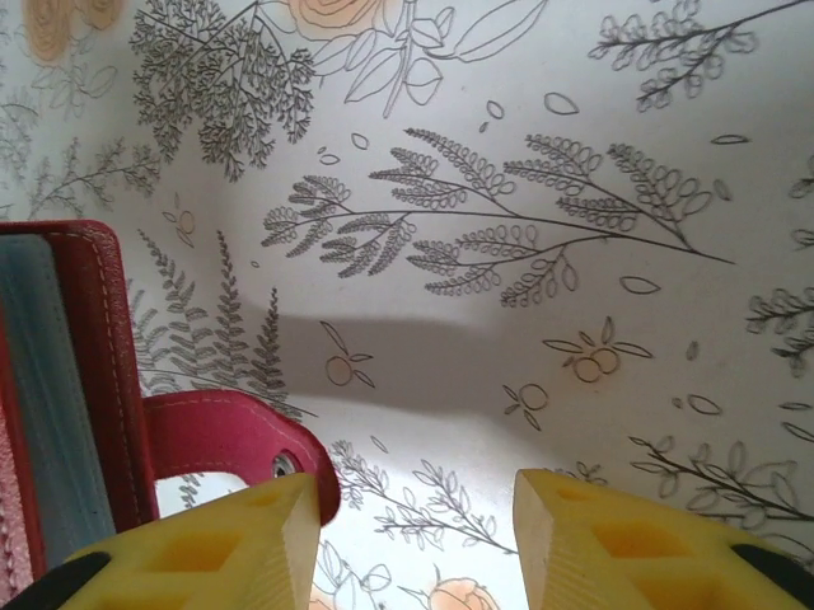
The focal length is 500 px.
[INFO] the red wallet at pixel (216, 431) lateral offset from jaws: 4.6 cm left
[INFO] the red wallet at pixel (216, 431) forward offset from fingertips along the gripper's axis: 2.3 cm
